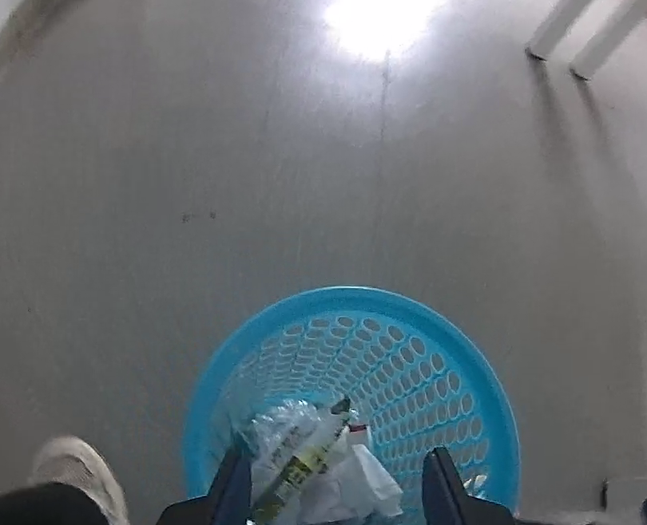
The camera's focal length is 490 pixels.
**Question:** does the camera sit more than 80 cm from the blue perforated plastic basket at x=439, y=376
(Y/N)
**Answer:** N

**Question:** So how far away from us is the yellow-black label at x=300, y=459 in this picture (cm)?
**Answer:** It's roughly 49.8 cm from the lens.

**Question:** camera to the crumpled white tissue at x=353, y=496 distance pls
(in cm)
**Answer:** I'd say 49.9 cm.

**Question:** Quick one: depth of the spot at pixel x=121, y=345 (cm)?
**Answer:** The spot at pixel x=121, y=345 sits about 56.9 cm away.

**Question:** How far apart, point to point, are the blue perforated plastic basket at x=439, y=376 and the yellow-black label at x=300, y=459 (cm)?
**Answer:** That's roughly 18.3 cm.

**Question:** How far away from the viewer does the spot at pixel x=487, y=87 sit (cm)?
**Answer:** About 100.5 cm.

